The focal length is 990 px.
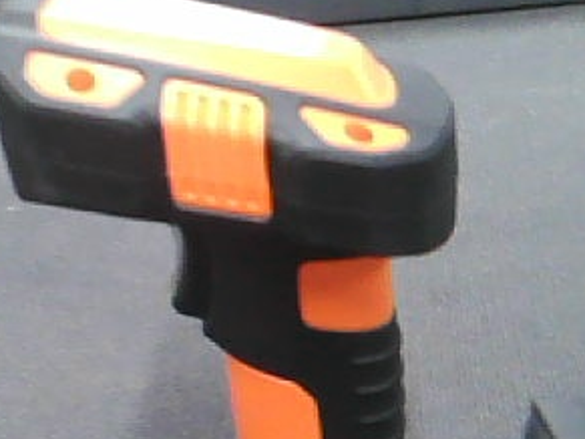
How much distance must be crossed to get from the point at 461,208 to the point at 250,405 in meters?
0.274

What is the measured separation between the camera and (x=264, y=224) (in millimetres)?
212

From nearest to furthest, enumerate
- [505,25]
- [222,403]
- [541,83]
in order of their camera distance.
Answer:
1. [222,403]
2. [541,83]
3. [505,25]

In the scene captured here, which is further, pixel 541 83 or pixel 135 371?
pixel 541 83

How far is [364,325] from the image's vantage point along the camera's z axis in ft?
0.801

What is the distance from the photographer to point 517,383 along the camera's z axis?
385 millimetres

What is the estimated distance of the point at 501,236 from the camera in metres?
0.481

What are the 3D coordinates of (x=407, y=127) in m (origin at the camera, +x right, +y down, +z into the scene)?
(0.024, -0.020, 0.215)

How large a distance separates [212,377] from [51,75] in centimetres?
22.2

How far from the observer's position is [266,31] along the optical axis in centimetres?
22.7

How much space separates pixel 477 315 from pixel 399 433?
0.169 meters

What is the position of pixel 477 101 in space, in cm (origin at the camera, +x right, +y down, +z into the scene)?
(11.3, -7.2, 62.3)

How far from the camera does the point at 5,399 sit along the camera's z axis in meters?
0.401

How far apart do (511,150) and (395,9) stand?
252 millimetres

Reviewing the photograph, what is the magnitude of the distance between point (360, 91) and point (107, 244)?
312 mm

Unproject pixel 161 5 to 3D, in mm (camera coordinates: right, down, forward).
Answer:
(-30, -50, 229)

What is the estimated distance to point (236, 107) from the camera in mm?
207

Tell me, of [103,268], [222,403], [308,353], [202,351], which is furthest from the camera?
[103,268]

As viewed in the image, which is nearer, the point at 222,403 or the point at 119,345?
the point at 222,403

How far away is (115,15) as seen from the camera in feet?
0.720

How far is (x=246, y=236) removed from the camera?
0.225m
